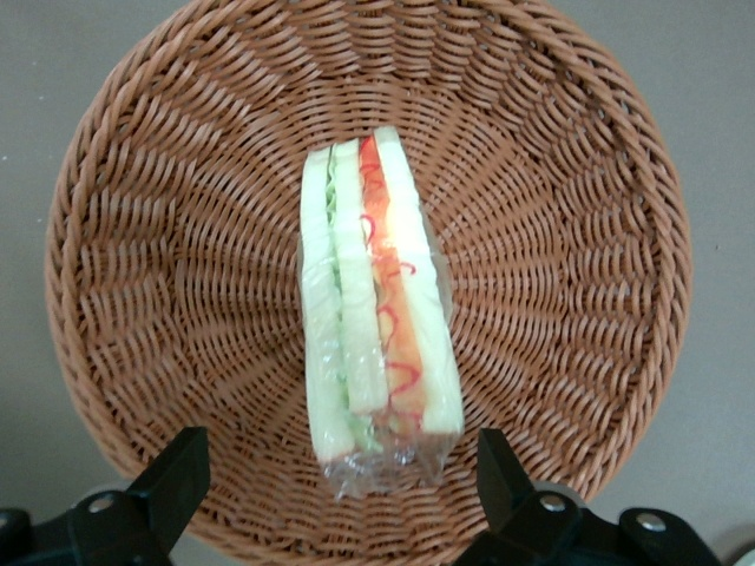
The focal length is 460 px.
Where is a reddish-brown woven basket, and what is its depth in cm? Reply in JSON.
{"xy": [549, 183], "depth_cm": 24.3}
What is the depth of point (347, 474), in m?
0.150
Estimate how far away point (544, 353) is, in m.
0.254
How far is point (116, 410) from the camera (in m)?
0.219
